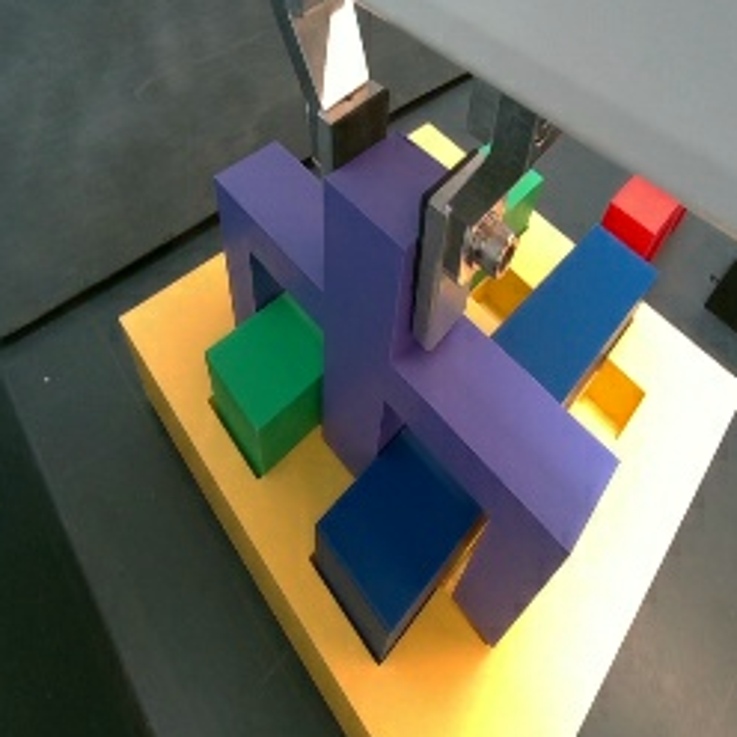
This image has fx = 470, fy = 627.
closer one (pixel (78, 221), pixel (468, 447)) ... Pixel (468, 447).
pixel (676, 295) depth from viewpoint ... 35.8 centimeters.
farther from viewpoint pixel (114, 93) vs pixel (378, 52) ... Pixel (378, 52).
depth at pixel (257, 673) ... 20.7 centimeters.
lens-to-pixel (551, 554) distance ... 12.4 centimeters.
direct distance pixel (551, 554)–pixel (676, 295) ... 31.0 centimeters.
